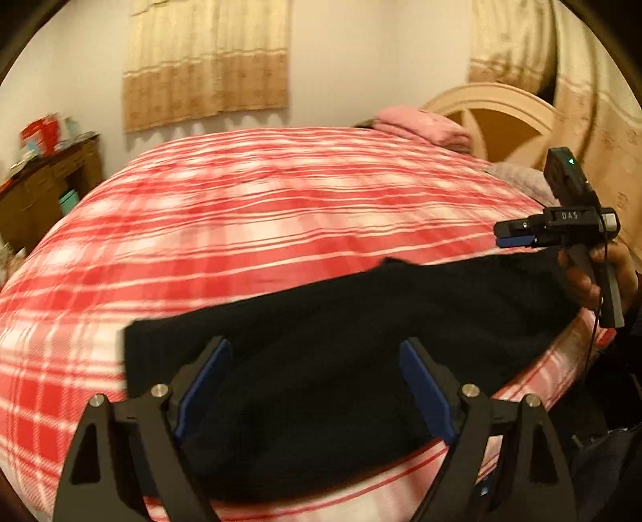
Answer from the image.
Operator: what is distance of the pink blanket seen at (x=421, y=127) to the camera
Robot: 111.1 centimeters
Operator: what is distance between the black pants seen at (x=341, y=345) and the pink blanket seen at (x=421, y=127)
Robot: 141.1 centimeters
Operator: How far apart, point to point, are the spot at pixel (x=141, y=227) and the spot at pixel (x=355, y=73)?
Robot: 248.9 centimeters
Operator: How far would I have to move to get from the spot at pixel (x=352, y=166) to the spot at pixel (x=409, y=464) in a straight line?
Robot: 62.0 centimeters
